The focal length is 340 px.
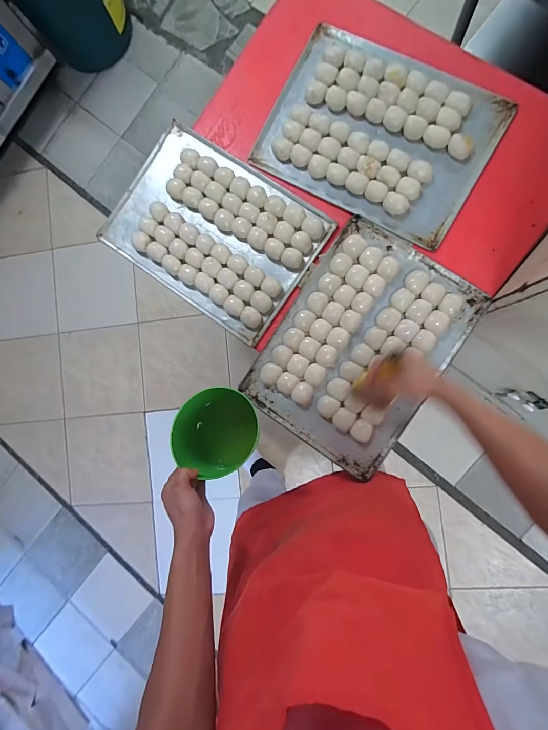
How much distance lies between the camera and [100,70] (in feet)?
5.219

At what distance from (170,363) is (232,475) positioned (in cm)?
55.9

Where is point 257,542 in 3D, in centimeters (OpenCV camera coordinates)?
(-3.0, 32.3, 61.6)

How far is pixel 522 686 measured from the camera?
0.217 metres

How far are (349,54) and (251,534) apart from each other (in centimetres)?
100.8

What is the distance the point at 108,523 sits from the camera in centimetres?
153.6

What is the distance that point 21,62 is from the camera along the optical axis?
4.416 ft

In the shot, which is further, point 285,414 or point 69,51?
point 69,51

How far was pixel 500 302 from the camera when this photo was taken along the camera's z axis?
657 millimetres

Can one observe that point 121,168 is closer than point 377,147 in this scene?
No

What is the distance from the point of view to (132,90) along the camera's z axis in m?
1.542

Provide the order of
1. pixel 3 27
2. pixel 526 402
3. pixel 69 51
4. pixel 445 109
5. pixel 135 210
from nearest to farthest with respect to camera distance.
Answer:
pixel 445 109, pixel 135 210, pixel 526 402, pixel 3 27, pixel 69 51

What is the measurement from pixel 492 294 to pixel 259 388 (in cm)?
51.3

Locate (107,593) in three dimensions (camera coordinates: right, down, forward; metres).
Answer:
(-0.747, 1.022, 1.515)

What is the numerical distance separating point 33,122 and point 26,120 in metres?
0.026

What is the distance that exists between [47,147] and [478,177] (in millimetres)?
1829

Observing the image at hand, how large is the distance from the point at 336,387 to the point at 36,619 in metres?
1.898

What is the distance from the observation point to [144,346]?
59.40 inches

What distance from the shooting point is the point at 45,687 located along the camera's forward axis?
1565 millimetres

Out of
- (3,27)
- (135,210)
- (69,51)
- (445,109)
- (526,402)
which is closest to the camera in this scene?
(445,109)

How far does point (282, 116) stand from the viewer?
0.740 meters

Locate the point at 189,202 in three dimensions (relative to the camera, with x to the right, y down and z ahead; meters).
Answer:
(-0.191, -0.364, 0.760)

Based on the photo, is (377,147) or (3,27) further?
(3,27)
